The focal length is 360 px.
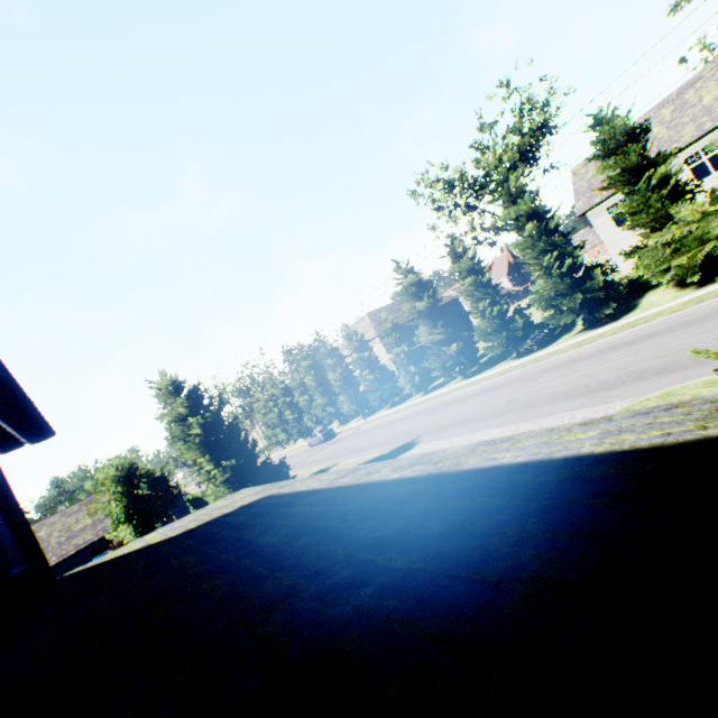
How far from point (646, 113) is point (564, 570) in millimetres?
40231

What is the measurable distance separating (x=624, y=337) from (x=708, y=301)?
3270 mm

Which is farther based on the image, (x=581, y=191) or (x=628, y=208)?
(x=581, y=191)

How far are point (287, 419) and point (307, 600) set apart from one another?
57317mm

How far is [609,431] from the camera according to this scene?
3006mm

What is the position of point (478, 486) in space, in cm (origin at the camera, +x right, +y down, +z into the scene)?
(94, 100, 282)

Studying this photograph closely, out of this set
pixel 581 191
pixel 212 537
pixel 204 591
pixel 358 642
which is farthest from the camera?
pixel 581 191

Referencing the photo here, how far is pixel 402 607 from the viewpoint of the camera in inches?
59.0

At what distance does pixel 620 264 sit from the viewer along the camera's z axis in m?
29.0

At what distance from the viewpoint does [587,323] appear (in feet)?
76.8

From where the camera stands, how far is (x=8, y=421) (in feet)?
20.7

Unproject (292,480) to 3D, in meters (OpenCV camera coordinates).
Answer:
(-1.80, 3.29, 9.70)

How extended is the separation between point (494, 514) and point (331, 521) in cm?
183

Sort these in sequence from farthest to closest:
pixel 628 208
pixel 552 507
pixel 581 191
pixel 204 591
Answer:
1. pixel 581 191
2. pixel 628 208
3. pixel 204 591
4. pixel 552 507

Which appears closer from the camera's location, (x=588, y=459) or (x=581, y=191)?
(x=588, y=459)

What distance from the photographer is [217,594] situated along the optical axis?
8.39 feet

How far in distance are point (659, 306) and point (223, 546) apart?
23.5 meters

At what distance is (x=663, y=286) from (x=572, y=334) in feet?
18.2

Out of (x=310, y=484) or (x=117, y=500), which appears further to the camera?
(x=117, y=500)

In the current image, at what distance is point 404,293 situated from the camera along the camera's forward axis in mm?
31672

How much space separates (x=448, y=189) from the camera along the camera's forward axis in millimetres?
40562

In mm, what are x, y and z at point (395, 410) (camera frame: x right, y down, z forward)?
(3634, 5088, 35781)

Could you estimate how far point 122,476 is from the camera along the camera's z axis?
21.6 meters
